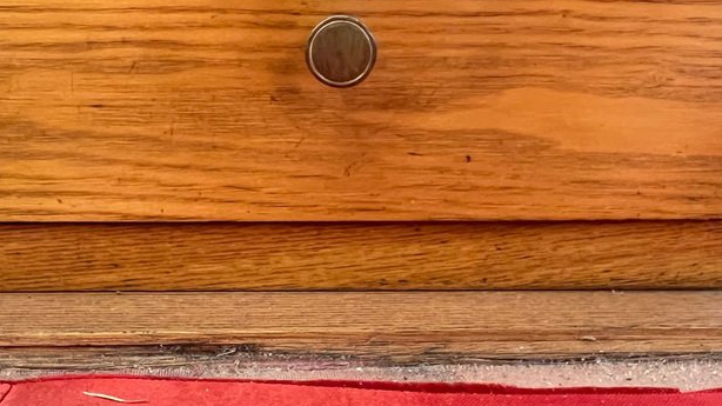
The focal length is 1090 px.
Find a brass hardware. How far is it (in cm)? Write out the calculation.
Position in the image: (340, 51)
Endpoints: (332, 86), (349, 17)
Size in pixels = sqrt((349 - 332)**2 + (86 - 17)**2) = 71 px
Actual size ~ 2.3 cm
Depth = focal length * actual size / size in pixels = 1090 * 2.3 / 71 = 35.3 cm
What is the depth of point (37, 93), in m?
0.35
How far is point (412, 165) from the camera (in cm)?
36.3
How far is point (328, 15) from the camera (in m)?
0.35
